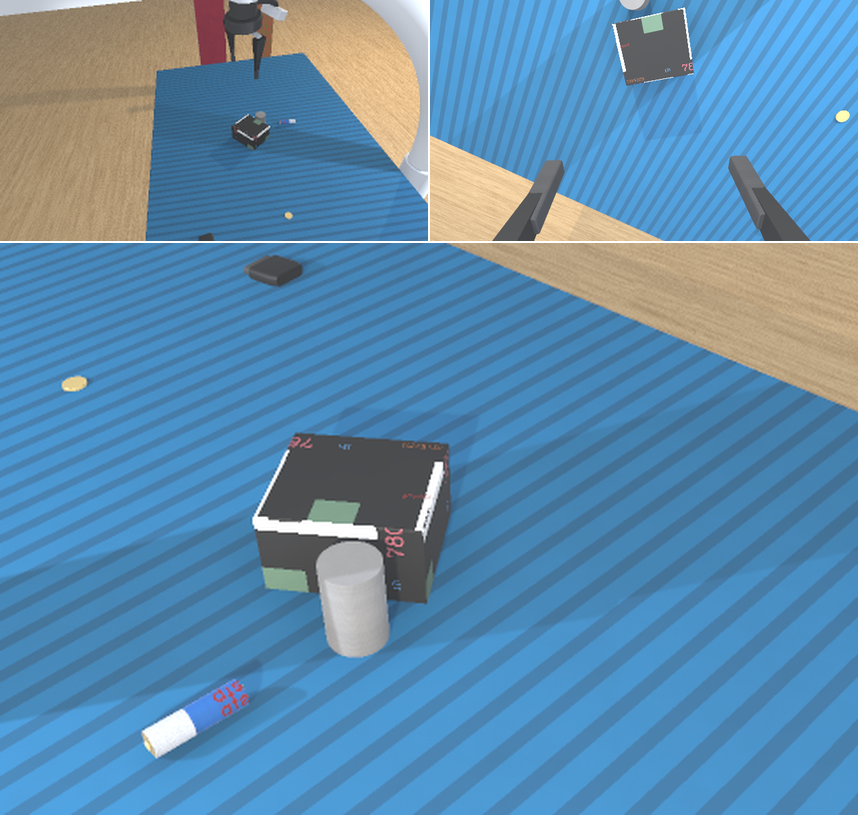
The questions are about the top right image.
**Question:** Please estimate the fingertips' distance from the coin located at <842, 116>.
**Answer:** About 383 millimetres

